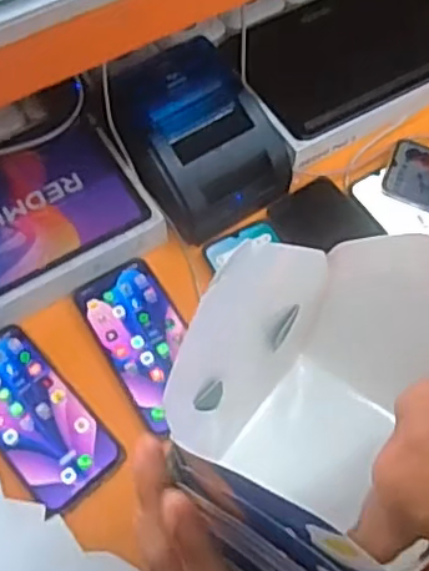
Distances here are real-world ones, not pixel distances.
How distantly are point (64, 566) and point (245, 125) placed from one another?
0.423 m

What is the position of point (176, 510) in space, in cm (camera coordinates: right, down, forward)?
(-1.3, 7.9, 26.4)

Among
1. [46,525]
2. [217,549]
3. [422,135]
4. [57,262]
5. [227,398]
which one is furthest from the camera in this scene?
[422,135]

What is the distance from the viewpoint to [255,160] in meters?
0.705

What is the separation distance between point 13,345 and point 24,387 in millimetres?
42

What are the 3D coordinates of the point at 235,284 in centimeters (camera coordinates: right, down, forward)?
(0.8, -0.1, 27.1)

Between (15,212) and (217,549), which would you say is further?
(15,212)

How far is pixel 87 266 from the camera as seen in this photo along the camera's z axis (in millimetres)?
699

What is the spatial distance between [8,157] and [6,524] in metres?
0.344

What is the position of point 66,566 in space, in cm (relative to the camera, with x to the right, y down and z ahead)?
(-11.5, 21.7, 58.8)

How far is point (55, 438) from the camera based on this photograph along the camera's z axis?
0.638m

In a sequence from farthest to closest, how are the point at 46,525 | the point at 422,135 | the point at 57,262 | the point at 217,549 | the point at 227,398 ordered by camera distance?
the point at 422,135
the point at 57,262
the point at 46,525
the point at 227,398
the point at 217,549

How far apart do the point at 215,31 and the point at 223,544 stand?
66.3 cm

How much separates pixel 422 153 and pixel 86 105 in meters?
0.356

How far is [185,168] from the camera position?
688 millimetres

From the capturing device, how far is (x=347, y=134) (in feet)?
2.510

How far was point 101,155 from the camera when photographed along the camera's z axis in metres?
0.739

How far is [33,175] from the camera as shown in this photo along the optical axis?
0.721 metres

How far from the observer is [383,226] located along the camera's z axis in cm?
73.1

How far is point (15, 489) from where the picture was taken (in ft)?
2.030

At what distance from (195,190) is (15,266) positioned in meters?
0.183

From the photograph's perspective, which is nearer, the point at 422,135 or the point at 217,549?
the point at 217,549
